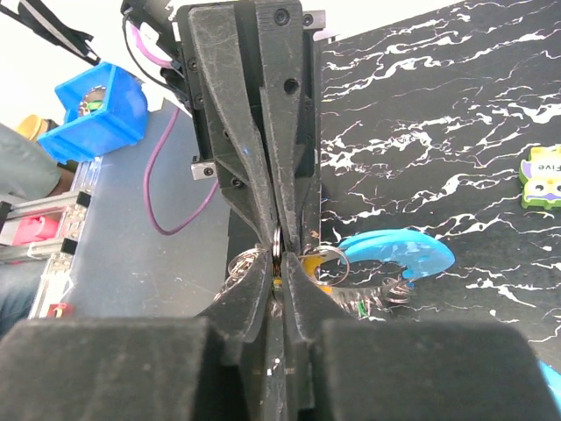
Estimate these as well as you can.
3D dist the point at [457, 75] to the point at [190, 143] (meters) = 0.478
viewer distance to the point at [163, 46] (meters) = 0.250
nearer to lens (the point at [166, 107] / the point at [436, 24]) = point at [436, 24]
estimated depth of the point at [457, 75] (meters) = 0.488
